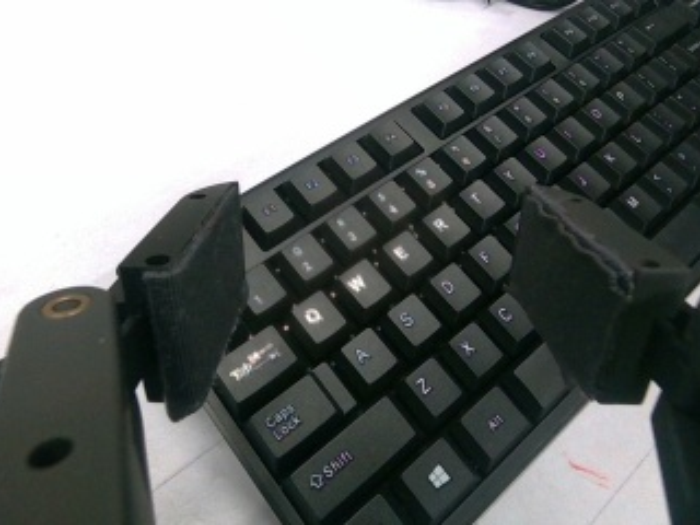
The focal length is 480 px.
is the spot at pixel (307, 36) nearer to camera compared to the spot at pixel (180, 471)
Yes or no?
No
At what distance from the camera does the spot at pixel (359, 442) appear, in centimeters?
13.4 centimetres
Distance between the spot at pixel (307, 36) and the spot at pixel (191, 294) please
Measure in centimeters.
19.7 centimetres
